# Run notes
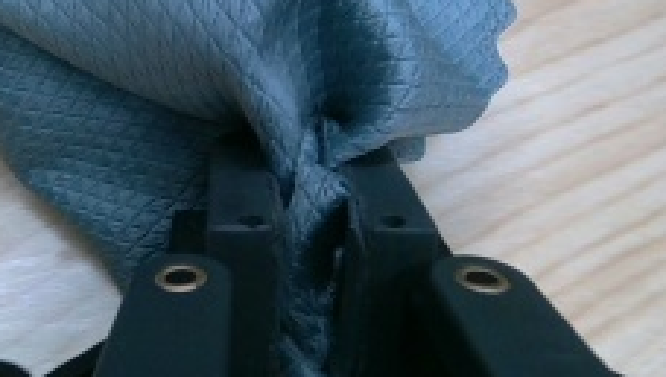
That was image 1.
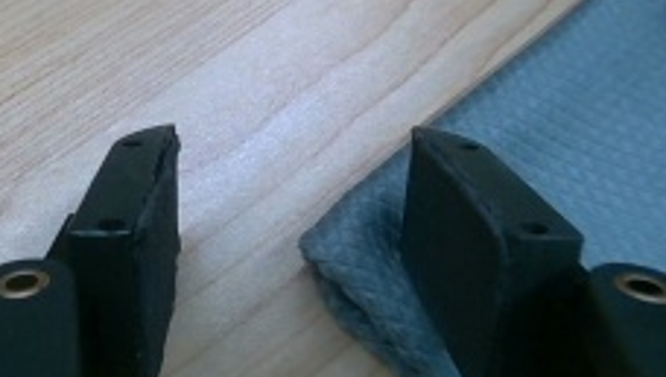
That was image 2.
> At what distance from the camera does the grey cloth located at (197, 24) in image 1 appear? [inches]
3.1in
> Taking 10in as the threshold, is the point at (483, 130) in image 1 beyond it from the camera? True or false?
false
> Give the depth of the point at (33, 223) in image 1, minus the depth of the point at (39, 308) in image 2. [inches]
2.0in
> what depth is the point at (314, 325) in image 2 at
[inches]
4.4in
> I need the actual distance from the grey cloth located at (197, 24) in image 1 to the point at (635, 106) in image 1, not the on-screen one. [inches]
4.7in
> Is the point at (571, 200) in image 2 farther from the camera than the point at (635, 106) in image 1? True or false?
false
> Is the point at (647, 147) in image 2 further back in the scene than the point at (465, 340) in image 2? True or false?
true
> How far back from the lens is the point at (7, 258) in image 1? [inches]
4.4in
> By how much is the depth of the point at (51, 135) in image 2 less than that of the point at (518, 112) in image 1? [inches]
1.4in
